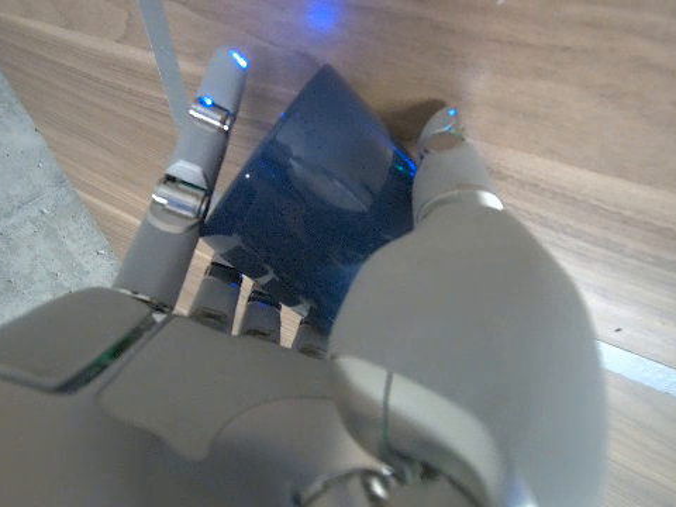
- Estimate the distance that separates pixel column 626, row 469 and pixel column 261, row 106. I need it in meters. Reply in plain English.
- As the crow flies, pixel column 626, row 469 to pixel column 261, row 106 is 0.286 meters.
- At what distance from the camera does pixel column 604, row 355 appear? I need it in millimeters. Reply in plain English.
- The z-distance from the camera to pixel column 604, row 355 is 156 millimeters.
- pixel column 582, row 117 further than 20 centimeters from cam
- nope
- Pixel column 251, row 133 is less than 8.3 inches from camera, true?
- yep
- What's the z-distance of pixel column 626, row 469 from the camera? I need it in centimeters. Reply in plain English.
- Pixel column 626, row 469 lies at roughly 19.7 centimeters from the camera.
